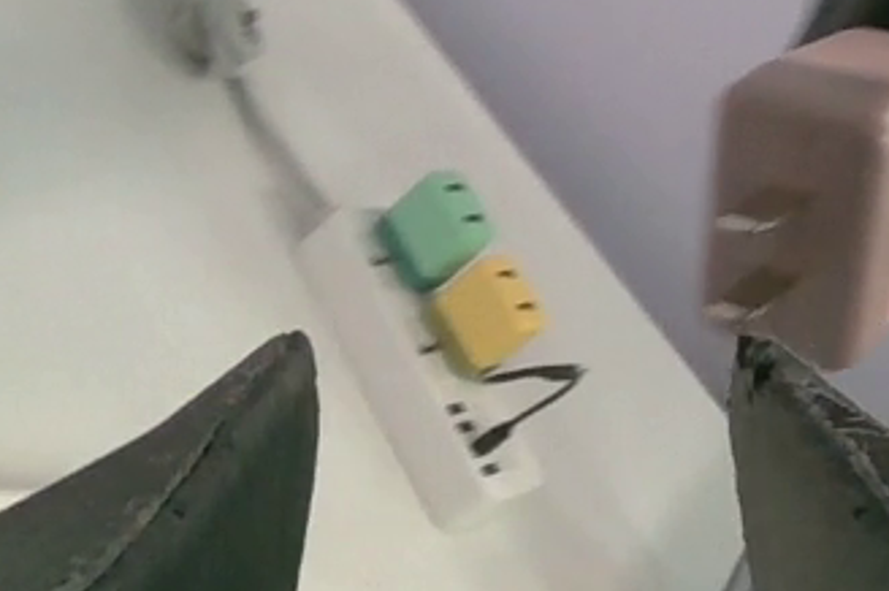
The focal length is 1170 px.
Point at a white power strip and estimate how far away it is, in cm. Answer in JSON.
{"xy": [429, 405], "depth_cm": 52.2}
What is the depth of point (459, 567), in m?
0.51
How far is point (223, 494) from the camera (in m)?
0.10
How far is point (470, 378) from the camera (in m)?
0.54
